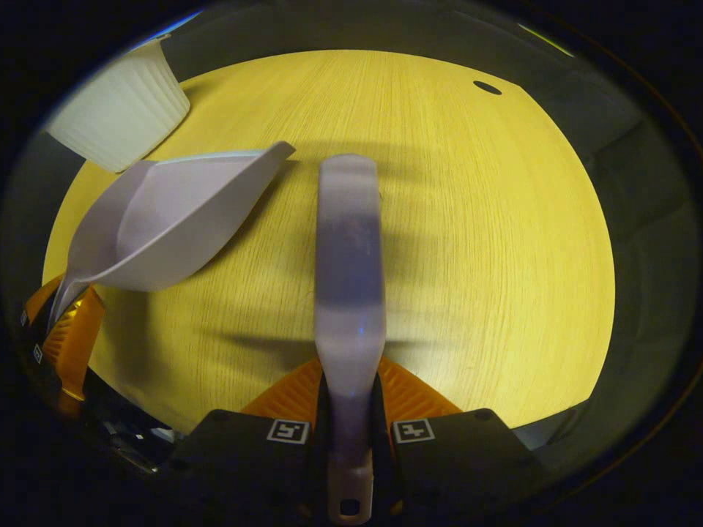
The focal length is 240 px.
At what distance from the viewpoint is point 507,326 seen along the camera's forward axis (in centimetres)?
14.0

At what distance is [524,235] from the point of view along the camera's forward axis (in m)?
0.15

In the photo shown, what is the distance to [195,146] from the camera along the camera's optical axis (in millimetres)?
189

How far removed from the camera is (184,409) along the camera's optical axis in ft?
0.42

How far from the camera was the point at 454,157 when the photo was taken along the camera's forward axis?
17.1 centimetres

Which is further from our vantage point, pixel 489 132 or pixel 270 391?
pixel 489 132

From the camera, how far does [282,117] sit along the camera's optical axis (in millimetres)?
187

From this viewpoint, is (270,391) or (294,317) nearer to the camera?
(270,391)

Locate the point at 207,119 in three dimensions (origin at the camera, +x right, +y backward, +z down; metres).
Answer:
(-0.179, -0.200, -0.209)

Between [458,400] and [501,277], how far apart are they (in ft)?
0.35

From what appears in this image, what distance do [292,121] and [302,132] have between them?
0.081 ft

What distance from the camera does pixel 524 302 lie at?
5.65 inches

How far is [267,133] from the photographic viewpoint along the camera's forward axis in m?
0.18

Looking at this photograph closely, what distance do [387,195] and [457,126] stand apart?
0.13 meters

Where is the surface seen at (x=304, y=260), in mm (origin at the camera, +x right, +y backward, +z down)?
(-32, -157, -2)

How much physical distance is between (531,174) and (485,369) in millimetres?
212

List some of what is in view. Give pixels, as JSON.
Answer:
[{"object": "broom", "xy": [349, 278]}]

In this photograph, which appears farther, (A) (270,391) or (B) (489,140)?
(B) (489,140)
